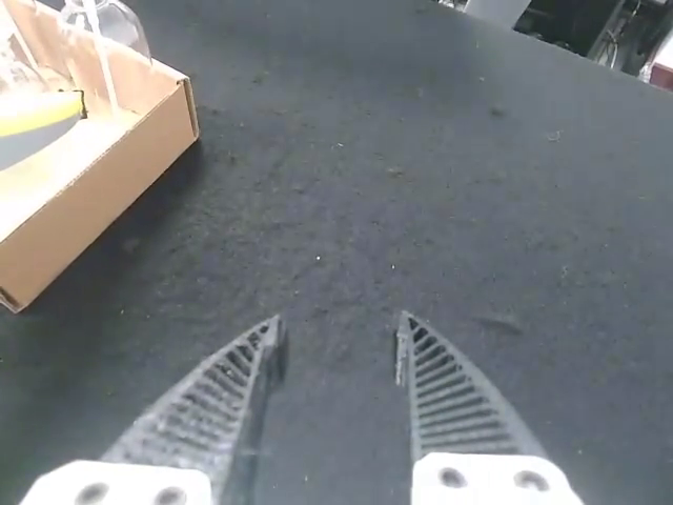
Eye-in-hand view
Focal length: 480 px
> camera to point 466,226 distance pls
Point 466,226 lies at roughly 30.6 centimetres from the camera.
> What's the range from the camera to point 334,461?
Seen from the camera, point 334,461 lies at a depth of 23.5 centimetres.
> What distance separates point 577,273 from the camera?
The scene depth at point 577,273 is 29.4 centimetres.
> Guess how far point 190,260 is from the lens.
The range from the camera to point 190,260 is 28.4 centimetres.
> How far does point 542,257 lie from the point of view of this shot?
Along the camera's viewing axis, point 542,257 is 29.8 centimetres out.
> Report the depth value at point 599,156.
By my estimate, point 599,156 is 34.2 centimetres from the camera.
